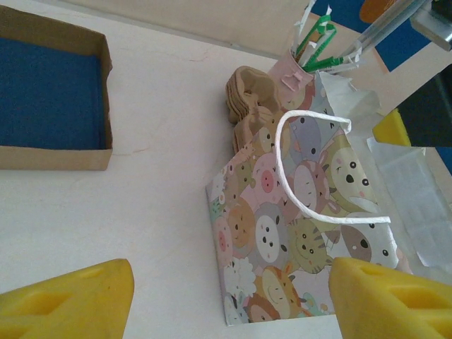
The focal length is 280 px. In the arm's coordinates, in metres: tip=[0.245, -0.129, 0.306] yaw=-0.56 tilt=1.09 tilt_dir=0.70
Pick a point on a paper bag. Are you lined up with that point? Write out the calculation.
Paper bag: at (296, 232)
Spot straight below the gripper: (102, 321)
Offset right in the picture ≈ 0.137 m
Offset up in the picture ≈ 0.069 m
Picture right, in the arm's axes = (cos(yaw), sin(yaw)) = (cos(-0.56), sin(-0.56)) = (0.847, -0.531)
Picture up, in the arm's axes = (-sin(yaw), cos(yaw)) = (0.531, 0.847)
Move = offset right * picture right + offset up * picture up = 0.137 * (0.847, -0.531) + 0.069 * (0.531, 0.847) = (0.153, -0.014) m
New position = tip + move = (0.245, -0.129) + (0.153, -0.014) = (0.398, -0.143) m
Distance to move = sqrt(0.153^2 + (-0.014)^2) = 0.154 m
Lined up (within 0.02 m)? 0.154 >= 0.02, so no
